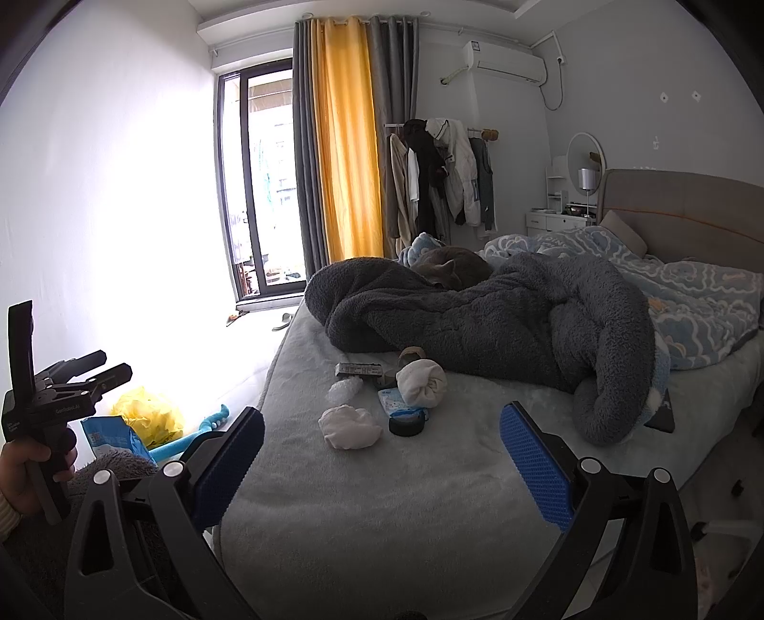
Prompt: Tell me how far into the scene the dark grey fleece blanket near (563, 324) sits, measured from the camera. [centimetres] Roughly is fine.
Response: 39 cm

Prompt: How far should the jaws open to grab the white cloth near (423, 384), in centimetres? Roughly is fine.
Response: 7 cm

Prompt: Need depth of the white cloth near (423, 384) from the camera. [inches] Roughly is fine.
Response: 15 in

